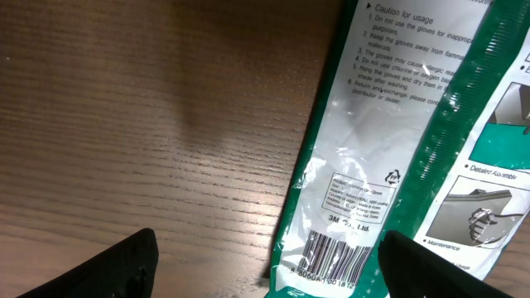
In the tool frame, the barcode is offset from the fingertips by 39 mm right, 52 mm down and 38 mm forward.
